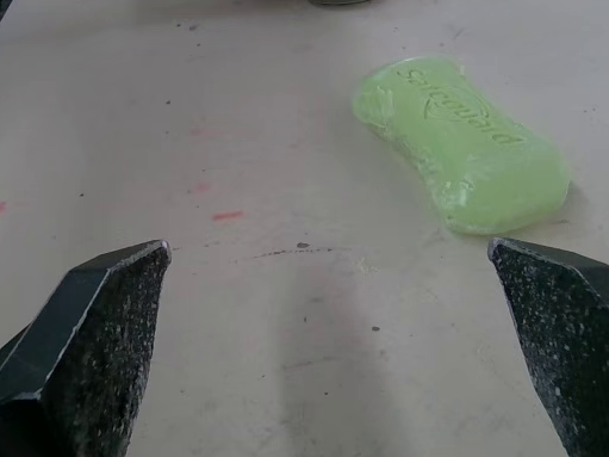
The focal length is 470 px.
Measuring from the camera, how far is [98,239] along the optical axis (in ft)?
0.544

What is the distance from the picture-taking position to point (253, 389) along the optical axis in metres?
0.129

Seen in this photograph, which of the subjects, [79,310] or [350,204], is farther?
[350,204]

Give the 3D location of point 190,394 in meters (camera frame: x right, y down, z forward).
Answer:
(-0.032, 0.046, 0.128)

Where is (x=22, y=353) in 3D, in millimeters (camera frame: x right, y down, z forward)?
(-37, 17, 60)

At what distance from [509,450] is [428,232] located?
72 mm

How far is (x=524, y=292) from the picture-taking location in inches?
3.63

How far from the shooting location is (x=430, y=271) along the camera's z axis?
154mm

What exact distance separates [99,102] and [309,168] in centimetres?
11.4

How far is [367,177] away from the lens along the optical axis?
0.183m

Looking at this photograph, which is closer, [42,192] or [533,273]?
[533,273]

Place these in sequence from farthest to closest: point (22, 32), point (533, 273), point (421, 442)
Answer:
point (22, 32)
point (421, 442)
point (533, 273)

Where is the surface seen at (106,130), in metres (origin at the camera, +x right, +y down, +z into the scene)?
(-0.090, -0.045, 0.208)

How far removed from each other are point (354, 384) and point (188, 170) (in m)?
0.108

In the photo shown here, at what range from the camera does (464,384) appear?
0.423 feet

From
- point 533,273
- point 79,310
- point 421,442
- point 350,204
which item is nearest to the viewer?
point 79,310

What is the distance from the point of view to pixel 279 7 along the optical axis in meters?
0.283

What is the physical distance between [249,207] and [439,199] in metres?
0.068

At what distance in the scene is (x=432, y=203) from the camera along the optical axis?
0.173m

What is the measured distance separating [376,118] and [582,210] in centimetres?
8.4

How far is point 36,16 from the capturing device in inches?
11.49

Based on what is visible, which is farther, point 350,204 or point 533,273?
point 350,204

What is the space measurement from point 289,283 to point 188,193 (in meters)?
0.058
